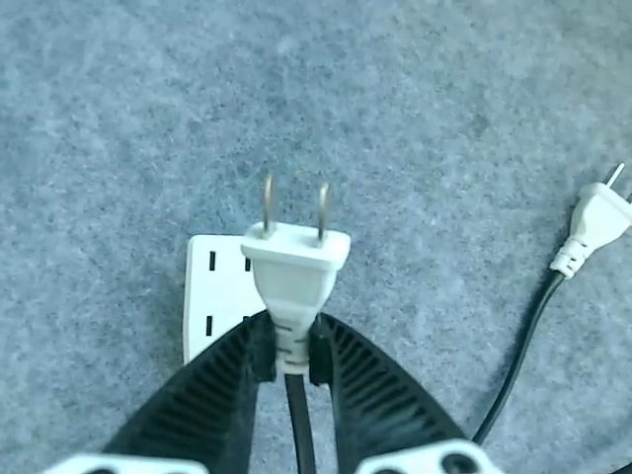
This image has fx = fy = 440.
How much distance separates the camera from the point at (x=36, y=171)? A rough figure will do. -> 17 centimetres from the camera.
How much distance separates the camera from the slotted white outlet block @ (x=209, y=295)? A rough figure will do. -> 15 centimetres from the camera.
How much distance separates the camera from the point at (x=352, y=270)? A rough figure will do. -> 17 centimetres from the camera.
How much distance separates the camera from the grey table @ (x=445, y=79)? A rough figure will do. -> 19 centimetres from the camera.
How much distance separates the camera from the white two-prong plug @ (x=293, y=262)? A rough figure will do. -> 10 centimetres from the camera.
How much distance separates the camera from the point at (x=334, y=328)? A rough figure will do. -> 12 centimetres from the camera.
